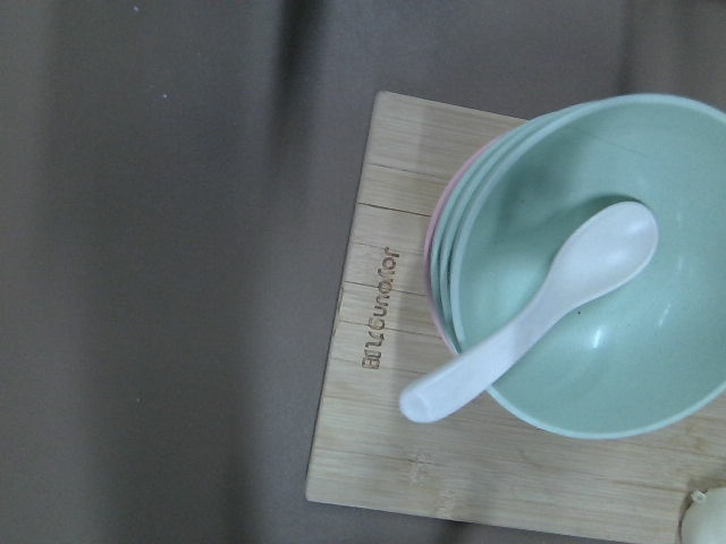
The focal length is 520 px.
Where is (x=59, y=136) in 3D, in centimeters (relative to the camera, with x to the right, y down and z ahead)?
(-17.1, -7.5, 29.4)

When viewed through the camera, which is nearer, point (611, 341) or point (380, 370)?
point (611, 341)

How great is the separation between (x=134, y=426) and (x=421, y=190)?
0.714ft

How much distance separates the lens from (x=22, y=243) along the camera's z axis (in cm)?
29.7

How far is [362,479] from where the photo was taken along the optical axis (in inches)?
12.08

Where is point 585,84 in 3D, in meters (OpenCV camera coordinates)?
(0.132, -0.111, 0.312)

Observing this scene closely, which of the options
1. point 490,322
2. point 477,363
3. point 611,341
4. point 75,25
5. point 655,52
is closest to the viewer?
point 477,363

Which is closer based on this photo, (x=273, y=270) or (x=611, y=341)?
(x=611, y=341)

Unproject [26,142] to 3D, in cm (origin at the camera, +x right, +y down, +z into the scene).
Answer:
(-18.9, -7.2, 29.3)

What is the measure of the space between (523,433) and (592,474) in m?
0.051

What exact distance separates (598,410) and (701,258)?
80 mm

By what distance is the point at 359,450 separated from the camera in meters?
0.305

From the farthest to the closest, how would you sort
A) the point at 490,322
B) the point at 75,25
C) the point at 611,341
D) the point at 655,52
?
1. the point at 655,52
2. the point at 75,25
3. the point at 611,341
4. the point at 490,322

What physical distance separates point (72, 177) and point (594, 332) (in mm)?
291

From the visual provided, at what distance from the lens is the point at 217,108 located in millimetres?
298

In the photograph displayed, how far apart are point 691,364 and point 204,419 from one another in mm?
256

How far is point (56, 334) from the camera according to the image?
303 millimetres

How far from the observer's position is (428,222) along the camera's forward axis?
29.6 centimetres

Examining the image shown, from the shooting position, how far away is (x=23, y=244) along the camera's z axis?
0.975 feet

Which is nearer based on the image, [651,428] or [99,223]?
[651,428]

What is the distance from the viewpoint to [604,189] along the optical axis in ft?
0.769

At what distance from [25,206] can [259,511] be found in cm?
22.5

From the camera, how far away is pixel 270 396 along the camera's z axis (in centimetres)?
31.4
